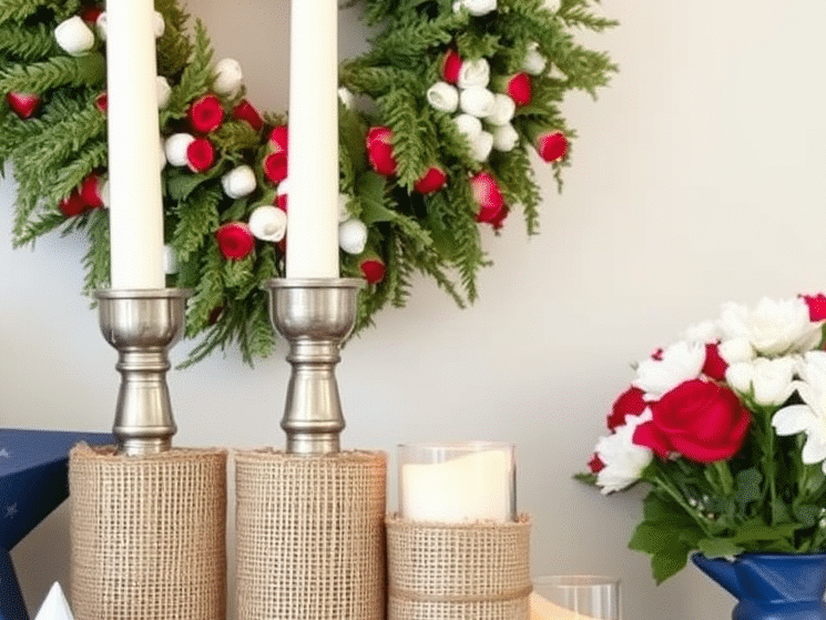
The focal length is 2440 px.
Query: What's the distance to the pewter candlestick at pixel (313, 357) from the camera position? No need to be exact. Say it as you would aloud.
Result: one hundred sixteen centimetres
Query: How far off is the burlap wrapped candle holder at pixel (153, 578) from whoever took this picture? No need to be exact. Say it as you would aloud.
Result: one hundred fifteen centimetres
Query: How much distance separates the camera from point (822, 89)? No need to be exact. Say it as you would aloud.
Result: one hundred forty-eight centimetres
